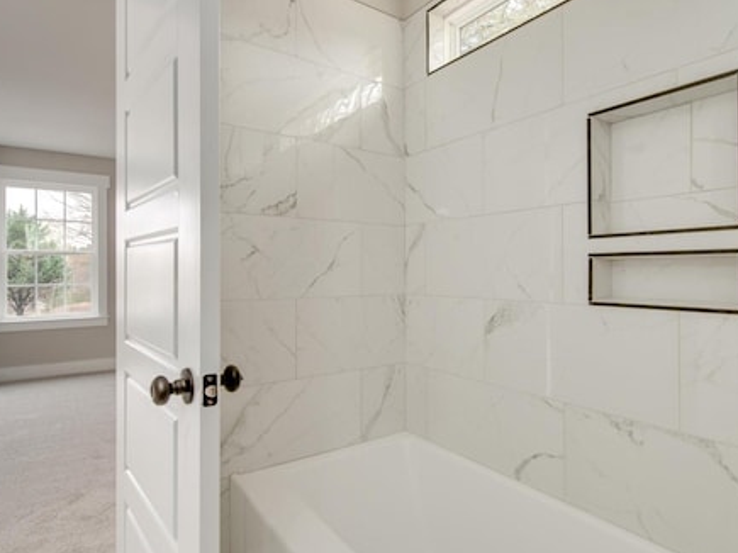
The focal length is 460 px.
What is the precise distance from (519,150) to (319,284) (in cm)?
90

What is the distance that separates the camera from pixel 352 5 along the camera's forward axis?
1.98 metres

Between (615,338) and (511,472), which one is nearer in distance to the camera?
(615,338)

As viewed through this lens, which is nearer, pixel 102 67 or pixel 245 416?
pixel 245 416

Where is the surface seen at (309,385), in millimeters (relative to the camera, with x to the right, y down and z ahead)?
(-240, 437, 1856)

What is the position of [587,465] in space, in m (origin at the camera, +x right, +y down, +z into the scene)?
(0.68, 0.59, 1.47)

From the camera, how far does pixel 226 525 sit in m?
1.64

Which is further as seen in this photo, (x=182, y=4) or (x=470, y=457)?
(x=470, y=457)

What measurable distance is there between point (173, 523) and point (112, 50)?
3.05 metres

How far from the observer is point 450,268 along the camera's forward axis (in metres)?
1.92

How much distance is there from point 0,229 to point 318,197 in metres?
4.87

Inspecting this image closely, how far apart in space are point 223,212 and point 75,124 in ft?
12.2

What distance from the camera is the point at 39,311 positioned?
5.21 m

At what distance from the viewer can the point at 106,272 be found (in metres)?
5.52

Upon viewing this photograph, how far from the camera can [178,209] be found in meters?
1.00

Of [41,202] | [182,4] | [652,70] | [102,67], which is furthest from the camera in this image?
[41,202]

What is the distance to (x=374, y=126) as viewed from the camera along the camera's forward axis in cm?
203

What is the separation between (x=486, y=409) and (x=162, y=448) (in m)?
1.17

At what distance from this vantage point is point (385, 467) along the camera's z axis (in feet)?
6.45

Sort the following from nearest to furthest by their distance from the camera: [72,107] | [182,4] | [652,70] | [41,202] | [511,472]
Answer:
[182,4] < [652,70] < [511,472] < [72,107] < [41,202]

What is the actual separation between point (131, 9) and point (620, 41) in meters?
1.44

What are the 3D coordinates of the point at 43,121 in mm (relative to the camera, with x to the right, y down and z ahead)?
(-3042, -1449, 4220)

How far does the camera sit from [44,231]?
518 centimetres
